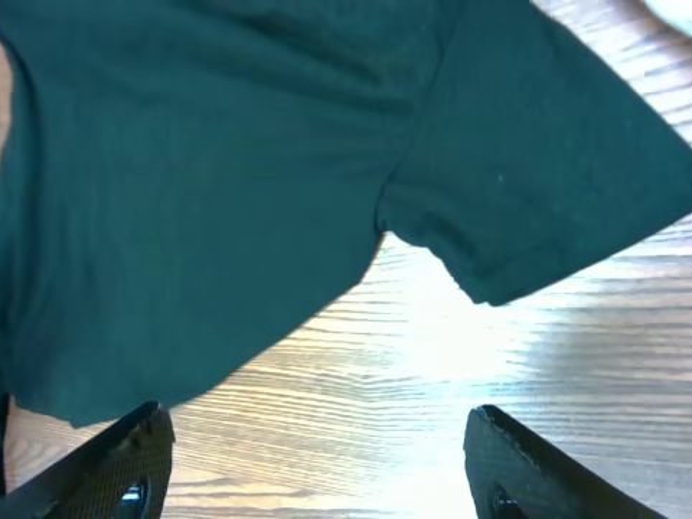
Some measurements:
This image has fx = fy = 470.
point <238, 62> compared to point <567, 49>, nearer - Point <567, 49>.
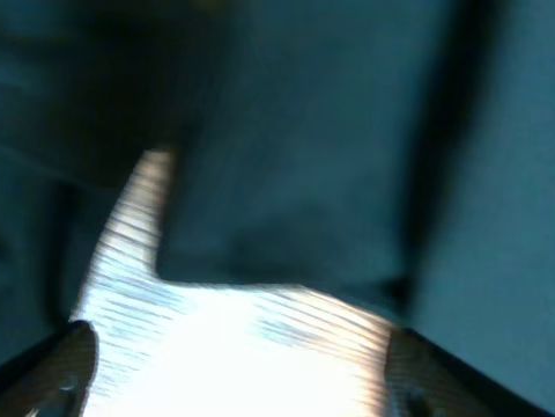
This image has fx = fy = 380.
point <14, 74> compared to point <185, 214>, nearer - Point <14, 74>.
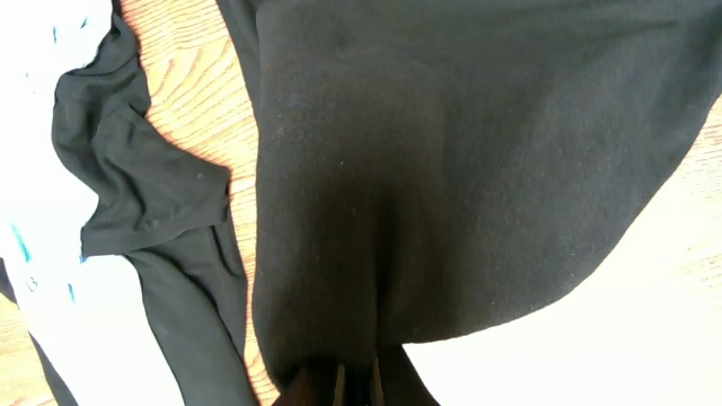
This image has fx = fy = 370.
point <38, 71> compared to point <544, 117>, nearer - Point <544, 117>.
